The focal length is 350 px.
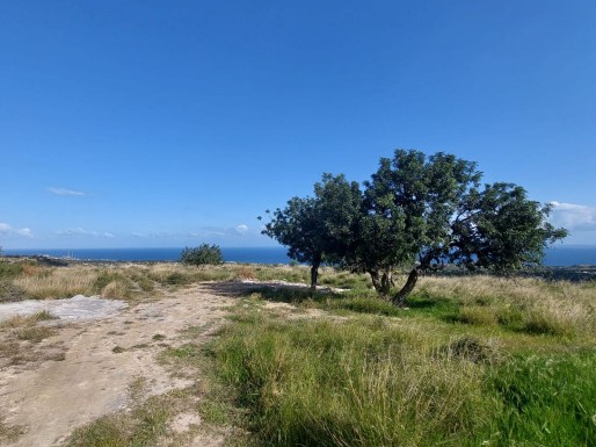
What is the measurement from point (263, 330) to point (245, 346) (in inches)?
69.5

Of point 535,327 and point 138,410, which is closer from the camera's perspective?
point 138,410

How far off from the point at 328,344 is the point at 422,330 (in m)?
2.60

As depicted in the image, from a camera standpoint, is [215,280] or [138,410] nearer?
[138,410]

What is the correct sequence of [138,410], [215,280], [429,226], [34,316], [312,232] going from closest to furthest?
1. [138,410]
2. [34,316]
3. [429,226]
4. [312,232]
5. [215,280]

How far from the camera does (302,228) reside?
18.2 metres

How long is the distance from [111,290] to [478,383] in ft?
52.3

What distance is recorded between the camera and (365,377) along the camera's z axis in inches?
173

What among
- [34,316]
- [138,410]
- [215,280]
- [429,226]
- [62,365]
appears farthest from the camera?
[215,280]

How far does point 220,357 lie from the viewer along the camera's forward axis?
6977 millimetres

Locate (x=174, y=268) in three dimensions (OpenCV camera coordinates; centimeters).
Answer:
(-1090, 402, 2998)

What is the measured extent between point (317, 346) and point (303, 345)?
0.30 metres

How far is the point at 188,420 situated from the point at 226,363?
184cm

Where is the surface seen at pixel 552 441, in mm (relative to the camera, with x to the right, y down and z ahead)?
(2562, 2207, 3733)

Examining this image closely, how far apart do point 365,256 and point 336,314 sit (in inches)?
115

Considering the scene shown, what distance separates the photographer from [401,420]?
3701mm

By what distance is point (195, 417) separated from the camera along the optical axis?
4761 mm

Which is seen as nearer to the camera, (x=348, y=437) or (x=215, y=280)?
(x=348, y=437)

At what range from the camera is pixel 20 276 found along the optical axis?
698 inches

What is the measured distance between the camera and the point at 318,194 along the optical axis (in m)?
16.7

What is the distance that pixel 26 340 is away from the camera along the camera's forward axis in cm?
812

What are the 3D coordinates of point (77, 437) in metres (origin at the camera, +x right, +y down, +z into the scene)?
(-2.66, 2.57, 4.10)

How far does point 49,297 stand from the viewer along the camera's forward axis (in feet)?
47.3
